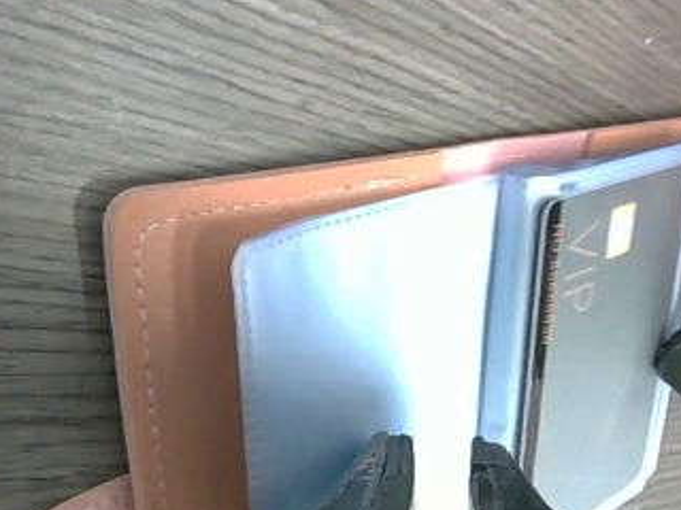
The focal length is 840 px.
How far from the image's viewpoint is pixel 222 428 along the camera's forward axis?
5.10 inches

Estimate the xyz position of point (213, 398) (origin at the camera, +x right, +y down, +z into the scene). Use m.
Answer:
(-0.019, 0.022, 0.127)

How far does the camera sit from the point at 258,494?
0.132m

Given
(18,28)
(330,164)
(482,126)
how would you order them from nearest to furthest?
(18,28), (330,164), (482,126)

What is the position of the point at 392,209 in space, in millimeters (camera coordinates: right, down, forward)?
(9, -7, 138)

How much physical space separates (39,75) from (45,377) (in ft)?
0.123

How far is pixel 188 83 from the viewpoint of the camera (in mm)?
116

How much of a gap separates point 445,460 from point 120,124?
0.302 feet

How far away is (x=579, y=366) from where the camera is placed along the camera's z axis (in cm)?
17.5

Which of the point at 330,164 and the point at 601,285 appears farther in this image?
the point at 601,285

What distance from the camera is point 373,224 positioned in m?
0.135

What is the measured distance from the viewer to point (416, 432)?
0.156 m

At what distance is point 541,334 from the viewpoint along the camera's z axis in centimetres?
16.2

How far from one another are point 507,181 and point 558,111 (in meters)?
0.024

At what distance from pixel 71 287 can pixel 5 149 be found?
1.9cm

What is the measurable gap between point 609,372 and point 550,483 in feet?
0.095

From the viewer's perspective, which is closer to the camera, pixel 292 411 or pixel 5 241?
pixel 5 241

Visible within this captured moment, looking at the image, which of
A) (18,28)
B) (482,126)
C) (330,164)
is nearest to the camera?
(18,28)

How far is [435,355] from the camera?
0.504ft

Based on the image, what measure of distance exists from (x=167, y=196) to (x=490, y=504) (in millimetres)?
58

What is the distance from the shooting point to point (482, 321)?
16.1 centimetres

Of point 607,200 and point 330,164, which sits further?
point 607,200

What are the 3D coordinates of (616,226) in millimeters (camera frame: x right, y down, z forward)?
(58, -6, 171)
